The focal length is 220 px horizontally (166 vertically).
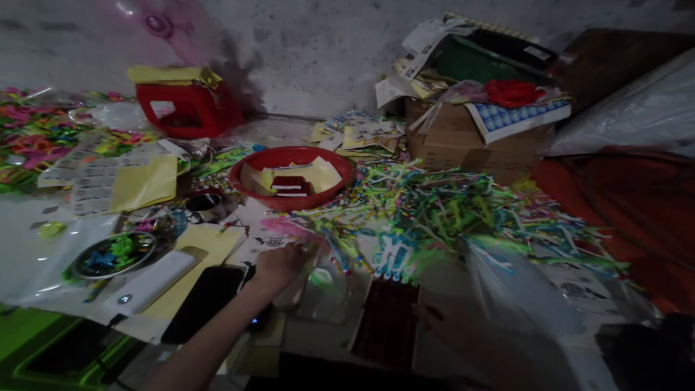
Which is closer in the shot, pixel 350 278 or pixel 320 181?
pixel 350 278

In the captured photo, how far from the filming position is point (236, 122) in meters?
1.05

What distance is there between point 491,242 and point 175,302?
70.1cm

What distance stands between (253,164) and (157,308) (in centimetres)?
51.3

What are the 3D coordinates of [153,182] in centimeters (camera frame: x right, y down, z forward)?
(-61.2, -5.6, 68.3)

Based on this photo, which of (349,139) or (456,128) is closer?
(456,128)

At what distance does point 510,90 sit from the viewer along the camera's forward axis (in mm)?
544

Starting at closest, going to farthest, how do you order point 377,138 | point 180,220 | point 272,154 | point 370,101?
point 180,220 → point 272,154 → point 377,138 → point 370,101

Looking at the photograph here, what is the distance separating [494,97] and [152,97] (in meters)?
1.12

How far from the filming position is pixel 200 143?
88.2 centimetres

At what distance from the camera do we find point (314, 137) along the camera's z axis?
1.00 metres

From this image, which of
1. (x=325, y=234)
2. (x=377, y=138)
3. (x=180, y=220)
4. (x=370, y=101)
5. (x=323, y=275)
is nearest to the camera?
(x=323, y=275)

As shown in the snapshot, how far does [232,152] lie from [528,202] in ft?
3.53

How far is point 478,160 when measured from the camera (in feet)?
2.38

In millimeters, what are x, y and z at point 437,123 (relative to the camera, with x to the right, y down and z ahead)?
(270, -290, 674)

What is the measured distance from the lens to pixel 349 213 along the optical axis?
2.154ft

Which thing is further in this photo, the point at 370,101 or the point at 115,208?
the point at 370,101

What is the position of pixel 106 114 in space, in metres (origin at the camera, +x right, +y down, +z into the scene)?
(-0.982, -0.438, 0.856)

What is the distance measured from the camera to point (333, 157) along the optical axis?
2.314ft

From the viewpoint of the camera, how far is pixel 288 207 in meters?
0.64

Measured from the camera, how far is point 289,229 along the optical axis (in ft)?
1.77

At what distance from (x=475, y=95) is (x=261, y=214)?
722mm

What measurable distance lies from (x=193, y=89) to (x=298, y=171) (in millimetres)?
576
